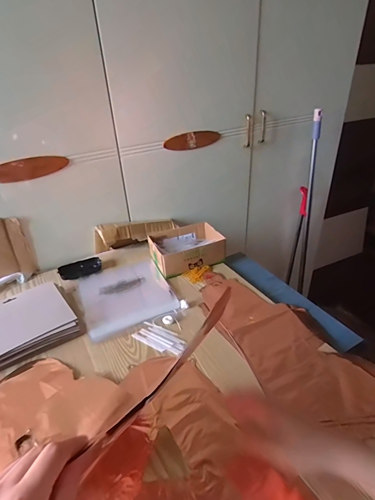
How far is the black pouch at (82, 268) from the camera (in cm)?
80.3
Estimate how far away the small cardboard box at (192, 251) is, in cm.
82.8
